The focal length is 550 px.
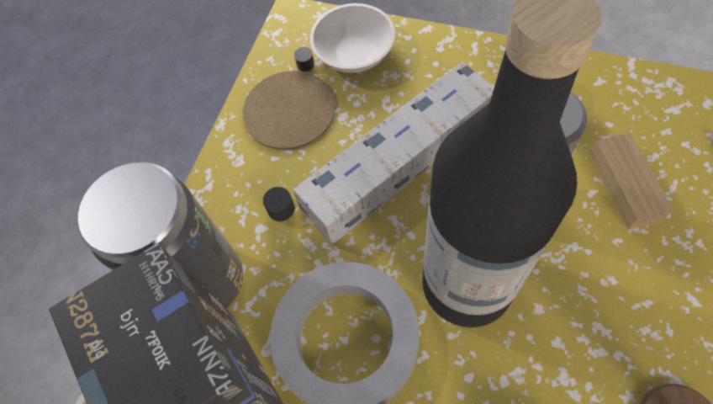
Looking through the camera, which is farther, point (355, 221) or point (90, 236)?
point (355, 221)

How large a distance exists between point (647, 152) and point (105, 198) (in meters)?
0.453

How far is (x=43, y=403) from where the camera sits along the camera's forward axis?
1244mm

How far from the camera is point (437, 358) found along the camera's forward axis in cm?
43.8

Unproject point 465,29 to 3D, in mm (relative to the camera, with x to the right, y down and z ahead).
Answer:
(115, -182, 585)

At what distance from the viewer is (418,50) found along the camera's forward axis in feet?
1.893

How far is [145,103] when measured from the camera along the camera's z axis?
5.253 feet

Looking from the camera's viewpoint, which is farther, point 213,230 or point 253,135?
point 253,135

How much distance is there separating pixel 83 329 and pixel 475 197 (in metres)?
0.221

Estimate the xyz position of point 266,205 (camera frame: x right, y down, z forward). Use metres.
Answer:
(-0.079, 0.003, 0.487)

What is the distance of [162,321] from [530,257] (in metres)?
0.207

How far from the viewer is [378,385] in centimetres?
40.9

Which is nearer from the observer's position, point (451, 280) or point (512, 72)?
point (512, 72)

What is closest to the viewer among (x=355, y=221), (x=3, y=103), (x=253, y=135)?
(x=355, y=221)

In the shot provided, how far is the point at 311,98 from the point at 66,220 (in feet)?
3.785

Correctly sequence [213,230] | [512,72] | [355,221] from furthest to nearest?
[355,221] → [213,230] → [512,72]

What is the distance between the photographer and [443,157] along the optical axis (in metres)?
0.290

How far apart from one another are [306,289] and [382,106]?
0.205 meters

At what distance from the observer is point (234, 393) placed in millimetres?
296

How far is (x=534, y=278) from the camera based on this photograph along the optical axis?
0.460 meters

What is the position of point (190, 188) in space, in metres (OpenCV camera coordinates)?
(-0.157, -0.013, 0.524)

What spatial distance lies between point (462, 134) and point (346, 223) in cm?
21.6

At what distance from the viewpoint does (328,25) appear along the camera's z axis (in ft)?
1.899
